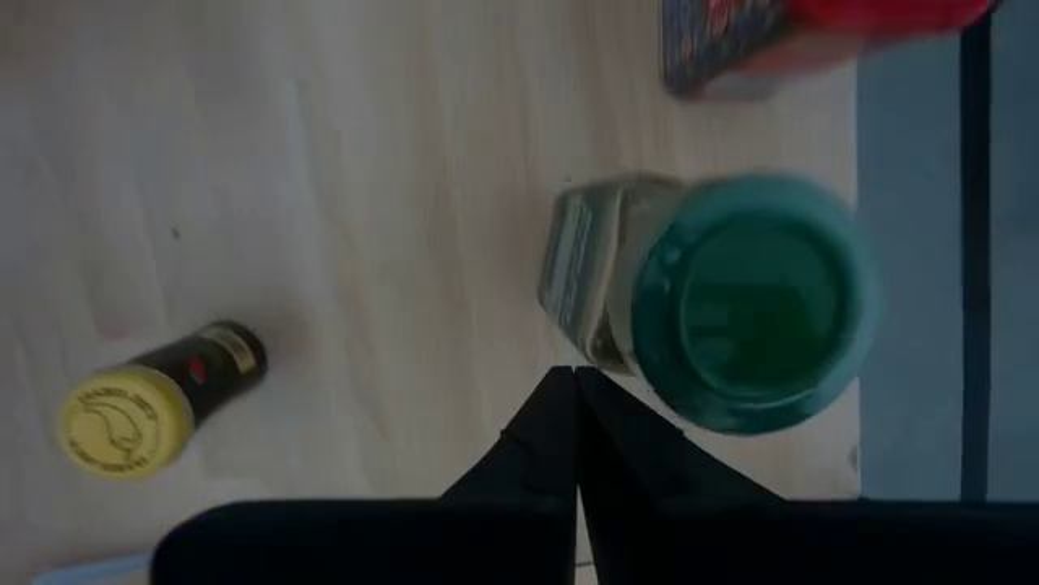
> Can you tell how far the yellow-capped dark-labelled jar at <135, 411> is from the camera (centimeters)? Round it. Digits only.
22
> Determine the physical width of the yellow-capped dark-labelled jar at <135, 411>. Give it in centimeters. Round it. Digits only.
5
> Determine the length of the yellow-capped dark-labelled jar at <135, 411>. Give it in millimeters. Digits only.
109
